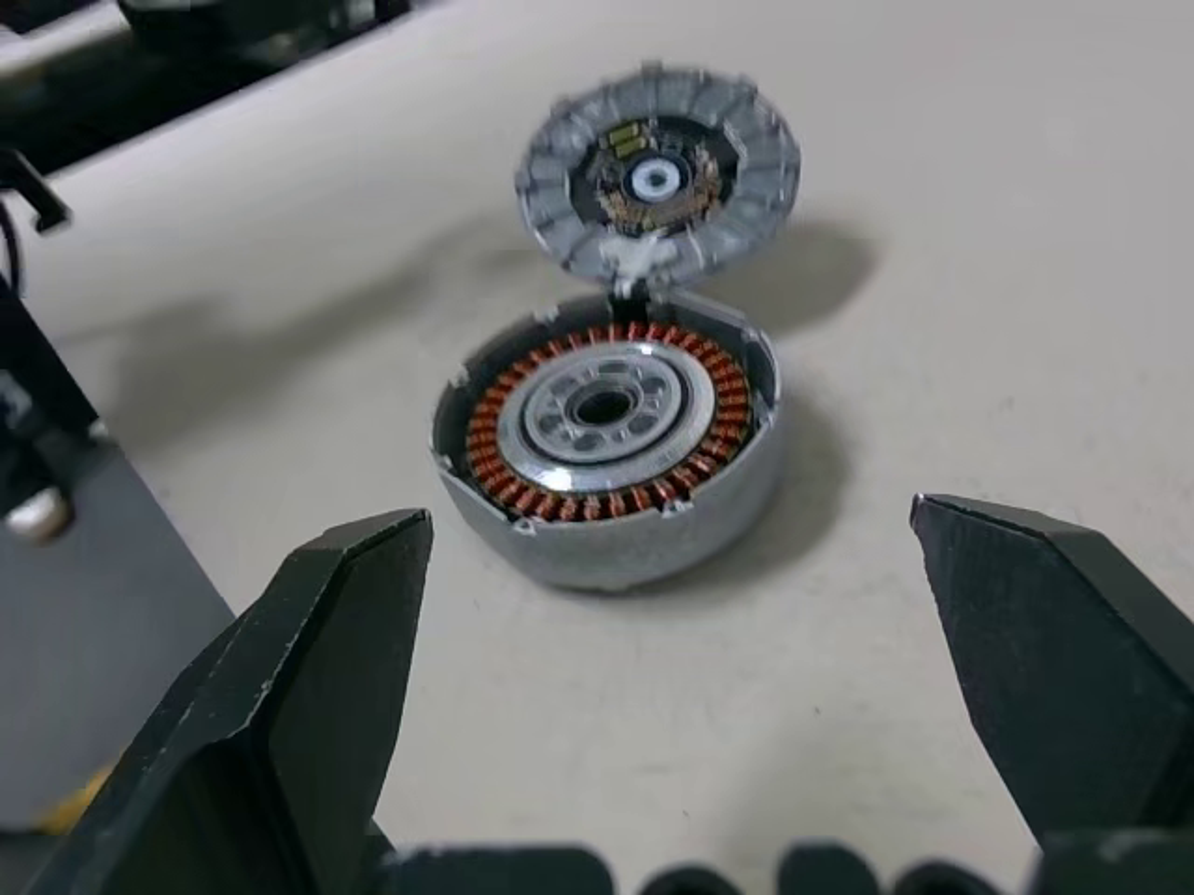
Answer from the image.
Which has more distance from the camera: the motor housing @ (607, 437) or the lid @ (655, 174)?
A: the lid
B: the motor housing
A
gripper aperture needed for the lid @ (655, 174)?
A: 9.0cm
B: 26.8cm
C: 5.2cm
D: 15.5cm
A
